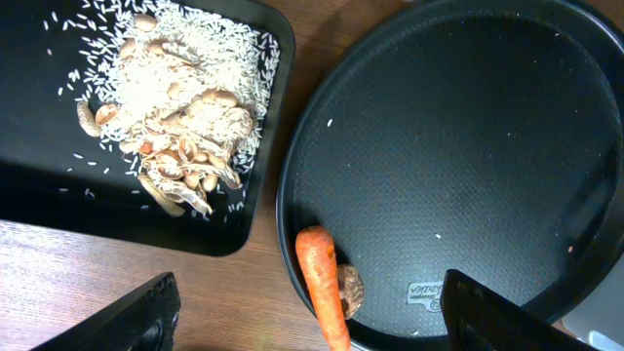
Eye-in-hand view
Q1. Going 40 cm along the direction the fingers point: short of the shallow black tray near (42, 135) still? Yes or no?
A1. no

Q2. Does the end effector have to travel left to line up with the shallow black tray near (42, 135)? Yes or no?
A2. yes

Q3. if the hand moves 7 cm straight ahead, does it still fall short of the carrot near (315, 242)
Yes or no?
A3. yes

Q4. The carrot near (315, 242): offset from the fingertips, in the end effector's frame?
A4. right by 0.3 cm, down by 9.4 cm, forward by 14.3 cm

